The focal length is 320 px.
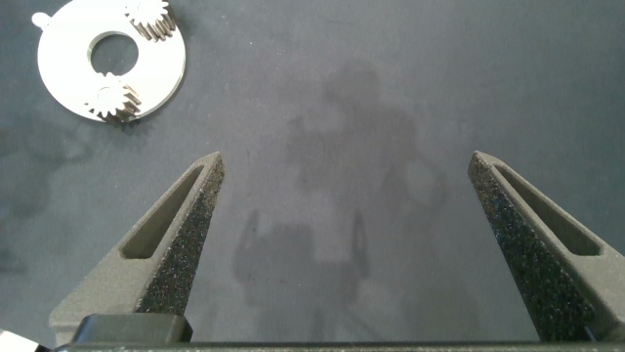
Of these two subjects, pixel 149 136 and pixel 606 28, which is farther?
pixel 606 28

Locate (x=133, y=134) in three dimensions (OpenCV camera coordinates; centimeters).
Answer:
(-18.4, -4.2, 31.6)

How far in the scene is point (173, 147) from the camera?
318mm

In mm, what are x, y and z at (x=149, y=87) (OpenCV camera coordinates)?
(-167, -89, 316)

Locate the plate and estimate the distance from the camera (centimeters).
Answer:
[156,87], 31.7 centimeters

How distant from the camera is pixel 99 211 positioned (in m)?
0.304

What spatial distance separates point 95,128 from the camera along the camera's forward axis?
31.3cm

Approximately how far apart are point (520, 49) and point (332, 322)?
37.1 centimetres

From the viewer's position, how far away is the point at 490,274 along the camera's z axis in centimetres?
33.1

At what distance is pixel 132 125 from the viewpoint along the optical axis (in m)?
0.317

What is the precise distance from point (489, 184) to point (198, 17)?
0.341 m

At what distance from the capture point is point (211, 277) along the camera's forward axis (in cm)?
30.6

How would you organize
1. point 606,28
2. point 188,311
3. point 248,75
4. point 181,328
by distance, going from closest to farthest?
point 181,328, point 188,311, point 248,75, point 606,28

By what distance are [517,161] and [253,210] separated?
292mm

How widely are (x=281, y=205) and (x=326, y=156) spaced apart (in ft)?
0.224

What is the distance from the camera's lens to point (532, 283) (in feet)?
0.282

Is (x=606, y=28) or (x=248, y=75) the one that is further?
(x=606, y=28)

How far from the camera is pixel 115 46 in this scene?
0.323 meters
